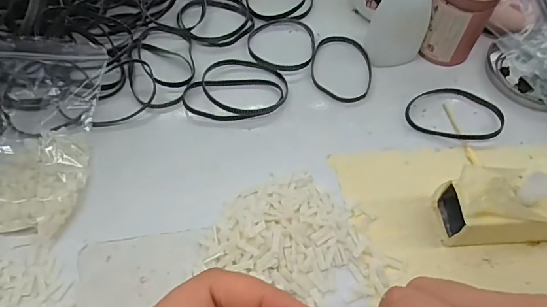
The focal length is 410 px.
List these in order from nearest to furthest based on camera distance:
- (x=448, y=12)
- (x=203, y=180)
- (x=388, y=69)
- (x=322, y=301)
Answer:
(x=322, y=301)
(x=203, y=180)
(x=448, y=12)
(x=388, y=69)

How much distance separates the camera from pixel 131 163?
0.275 metres

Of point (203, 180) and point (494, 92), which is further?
point (494, 92)

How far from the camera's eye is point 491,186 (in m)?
0.236

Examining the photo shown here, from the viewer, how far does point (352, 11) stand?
368 mm

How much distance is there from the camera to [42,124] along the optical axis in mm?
280

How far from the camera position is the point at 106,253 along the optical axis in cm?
24.3

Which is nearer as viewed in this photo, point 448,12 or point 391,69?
point 448,12

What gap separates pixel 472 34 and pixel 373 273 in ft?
0.663

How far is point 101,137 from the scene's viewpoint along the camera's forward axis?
0.282 m

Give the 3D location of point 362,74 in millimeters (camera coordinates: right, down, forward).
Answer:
(71, -62, 325)

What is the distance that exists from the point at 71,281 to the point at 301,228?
13.5 centimetres

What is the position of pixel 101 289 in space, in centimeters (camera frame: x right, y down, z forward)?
(-9.7, 7.6, 23.1)

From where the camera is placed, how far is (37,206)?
0.244 m

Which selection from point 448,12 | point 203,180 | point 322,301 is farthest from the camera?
point 448,12

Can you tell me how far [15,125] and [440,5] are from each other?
31.4cm

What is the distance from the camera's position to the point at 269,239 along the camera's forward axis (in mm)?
238

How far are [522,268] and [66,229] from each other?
27.3 cm

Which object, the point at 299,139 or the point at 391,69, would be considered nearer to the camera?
the point at 299,139

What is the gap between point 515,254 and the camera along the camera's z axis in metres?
0.249

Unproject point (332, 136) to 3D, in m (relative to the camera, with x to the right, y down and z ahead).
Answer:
(0.042, -0.012, 0.293)

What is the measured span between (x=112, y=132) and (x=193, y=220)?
0.088 meters

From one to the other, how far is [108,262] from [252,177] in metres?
0.101
